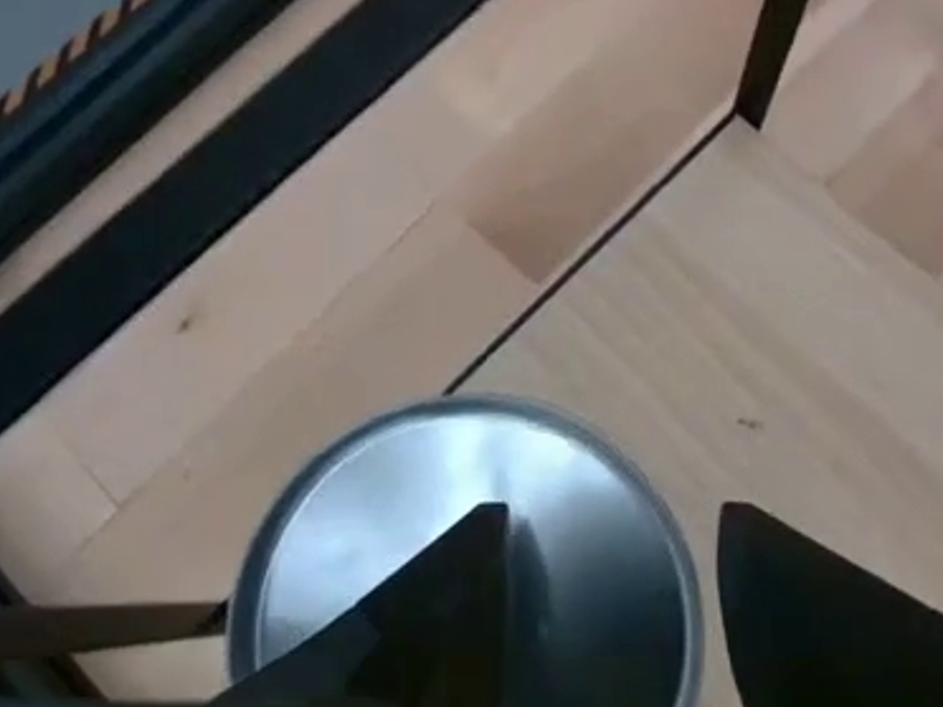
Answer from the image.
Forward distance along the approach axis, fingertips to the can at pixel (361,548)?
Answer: 11 mm
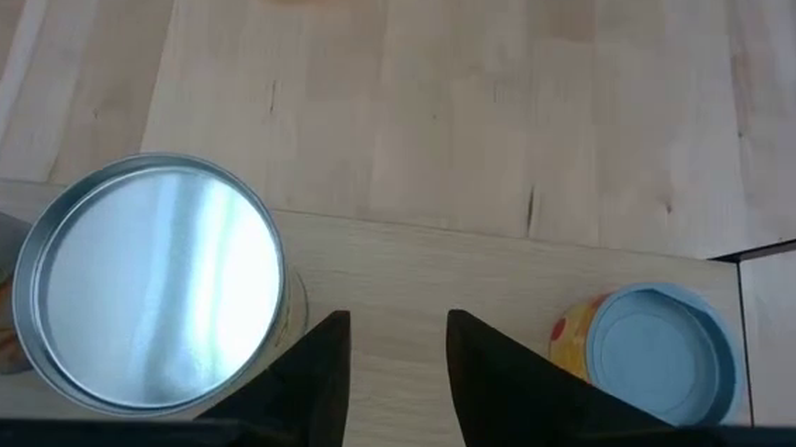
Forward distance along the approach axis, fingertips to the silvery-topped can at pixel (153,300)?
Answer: 8 mm
